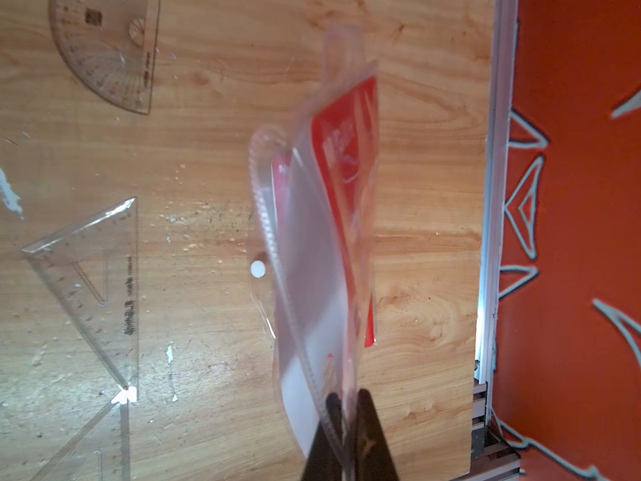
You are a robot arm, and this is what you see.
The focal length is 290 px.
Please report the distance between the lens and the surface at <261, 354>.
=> 0.250m
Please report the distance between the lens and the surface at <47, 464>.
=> 0.223m
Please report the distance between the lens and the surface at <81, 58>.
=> 0.204m
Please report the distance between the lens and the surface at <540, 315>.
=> 0.297m
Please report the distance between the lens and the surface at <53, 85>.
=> 0.202m
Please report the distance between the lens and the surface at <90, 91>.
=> 0.207m
